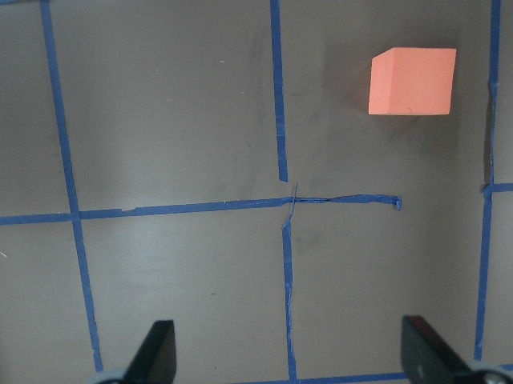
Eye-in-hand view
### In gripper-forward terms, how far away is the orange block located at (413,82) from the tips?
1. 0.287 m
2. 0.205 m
2

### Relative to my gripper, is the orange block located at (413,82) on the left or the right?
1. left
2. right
2

